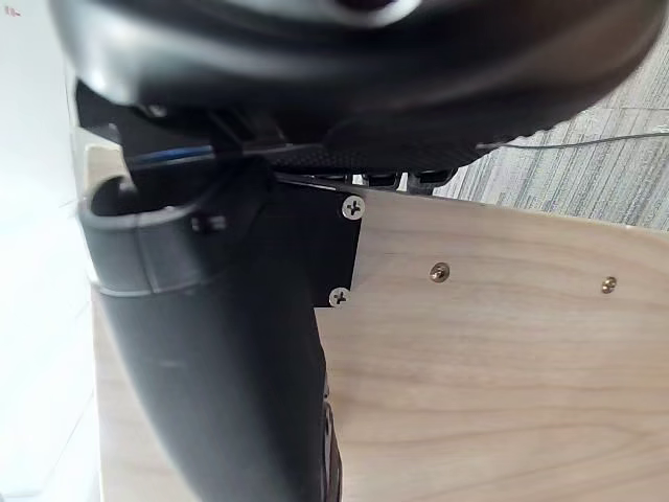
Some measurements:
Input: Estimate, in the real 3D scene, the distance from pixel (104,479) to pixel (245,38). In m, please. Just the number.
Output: 0.131
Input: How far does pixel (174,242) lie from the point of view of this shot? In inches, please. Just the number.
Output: 1.9
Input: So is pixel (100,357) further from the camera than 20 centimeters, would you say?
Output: No
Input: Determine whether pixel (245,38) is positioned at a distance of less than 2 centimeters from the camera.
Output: No
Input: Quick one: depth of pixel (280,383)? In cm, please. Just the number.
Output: 6.1
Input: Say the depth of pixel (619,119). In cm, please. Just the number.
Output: 76.1
